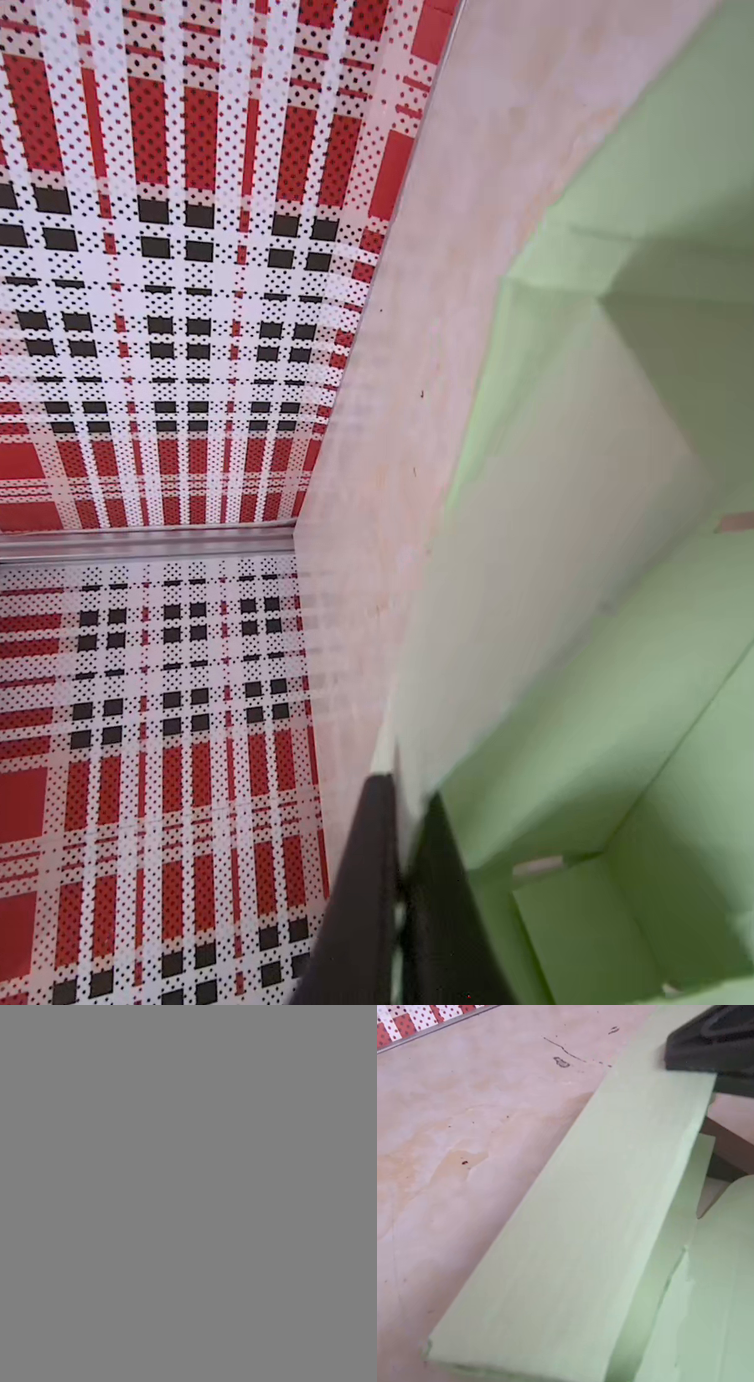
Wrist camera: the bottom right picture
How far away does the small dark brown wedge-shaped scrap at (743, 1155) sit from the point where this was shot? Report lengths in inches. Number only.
9.8

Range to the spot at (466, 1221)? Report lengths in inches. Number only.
9.7

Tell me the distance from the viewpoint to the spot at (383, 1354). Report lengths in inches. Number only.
7.6

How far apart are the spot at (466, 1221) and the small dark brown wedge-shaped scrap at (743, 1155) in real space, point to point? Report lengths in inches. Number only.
6.9

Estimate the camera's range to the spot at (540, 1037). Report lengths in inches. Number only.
16.2

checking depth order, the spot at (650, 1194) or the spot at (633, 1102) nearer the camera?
spot at (650, 1194)

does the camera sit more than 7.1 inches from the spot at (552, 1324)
no

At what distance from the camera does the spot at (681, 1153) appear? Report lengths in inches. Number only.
4.3

